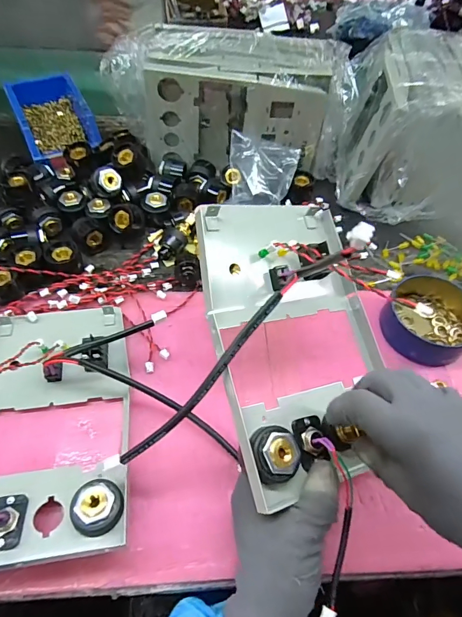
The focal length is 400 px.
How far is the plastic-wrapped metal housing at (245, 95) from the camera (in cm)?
56.8
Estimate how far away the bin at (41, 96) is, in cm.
59.5
